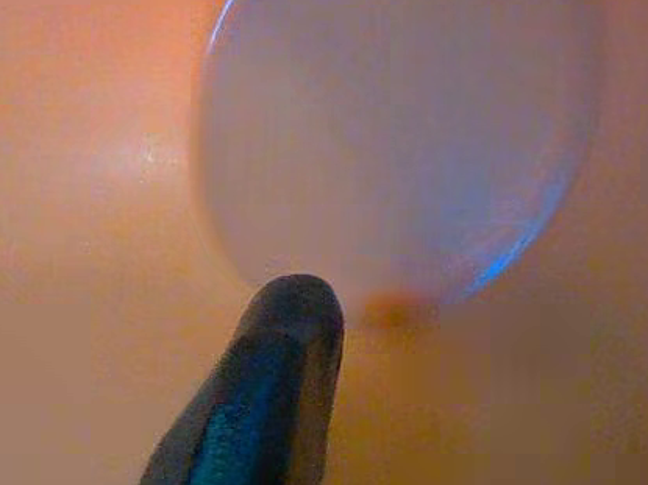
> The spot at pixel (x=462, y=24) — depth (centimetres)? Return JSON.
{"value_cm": 11.7}
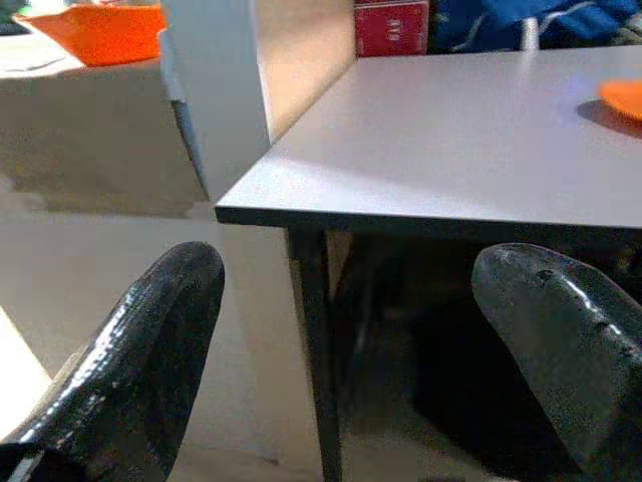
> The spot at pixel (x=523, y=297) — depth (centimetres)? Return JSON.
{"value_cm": 8.3}
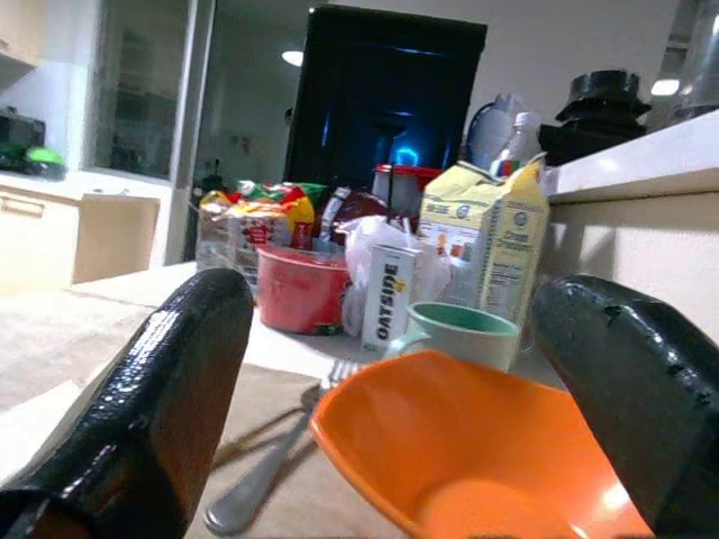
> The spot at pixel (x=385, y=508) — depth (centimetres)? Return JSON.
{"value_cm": 14.5}
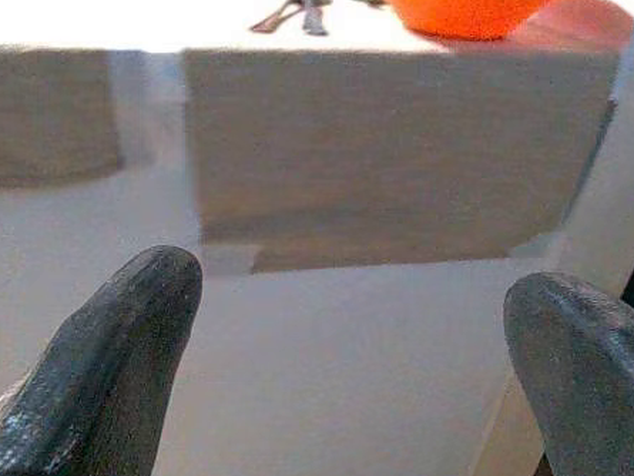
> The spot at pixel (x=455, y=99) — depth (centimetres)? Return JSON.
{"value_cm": 43.8}
